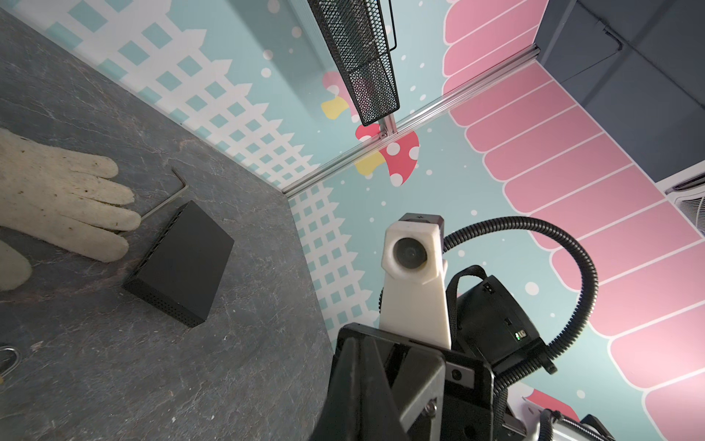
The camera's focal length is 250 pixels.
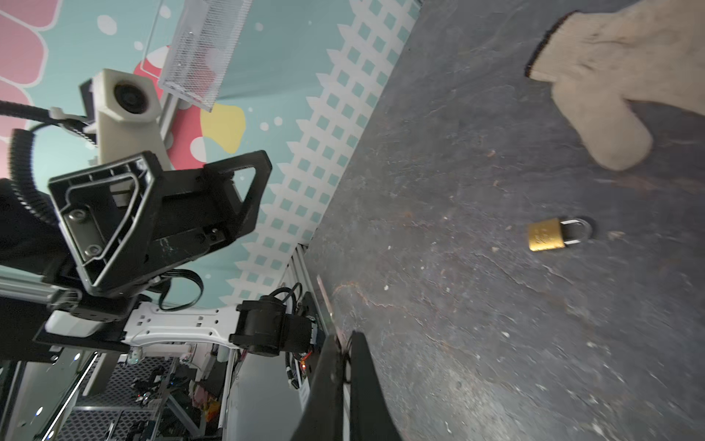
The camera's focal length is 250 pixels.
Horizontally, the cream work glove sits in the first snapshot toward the left.
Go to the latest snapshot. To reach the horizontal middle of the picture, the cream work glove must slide left.
